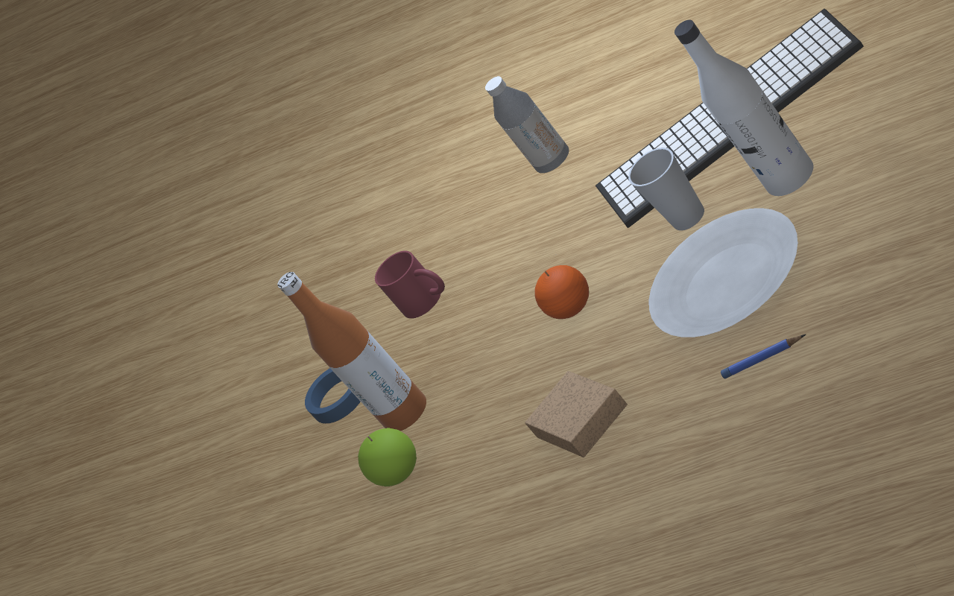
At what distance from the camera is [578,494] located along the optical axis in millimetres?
3471

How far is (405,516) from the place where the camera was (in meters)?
3.654

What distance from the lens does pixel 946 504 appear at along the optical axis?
10.084 ft

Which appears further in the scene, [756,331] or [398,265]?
[398,265]

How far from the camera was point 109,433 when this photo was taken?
4256 mm

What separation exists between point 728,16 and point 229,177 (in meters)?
1.029

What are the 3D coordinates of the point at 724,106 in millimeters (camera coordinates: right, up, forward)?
(338, 263, 3556)

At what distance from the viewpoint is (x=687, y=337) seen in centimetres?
352.8

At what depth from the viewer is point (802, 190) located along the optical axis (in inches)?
143.38

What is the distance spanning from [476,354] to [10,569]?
884 millimetres

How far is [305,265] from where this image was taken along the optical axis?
13.982ft

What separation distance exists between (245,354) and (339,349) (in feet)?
1.691

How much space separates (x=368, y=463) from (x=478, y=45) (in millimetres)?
1014

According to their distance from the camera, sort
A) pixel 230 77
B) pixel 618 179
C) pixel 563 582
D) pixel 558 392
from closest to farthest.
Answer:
pixel 563 582 < pixel 558 392 < pixel 618 179 < pixel 230 77

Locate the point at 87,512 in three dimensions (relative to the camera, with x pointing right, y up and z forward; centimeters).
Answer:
(-61.9, -34.2, 413.0)

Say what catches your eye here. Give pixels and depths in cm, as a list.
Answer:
- plate (723, 273): 361.0 cm

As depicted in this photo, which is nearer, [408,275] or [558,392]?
[558,392]

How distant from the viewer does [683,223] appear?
3724 millimetres
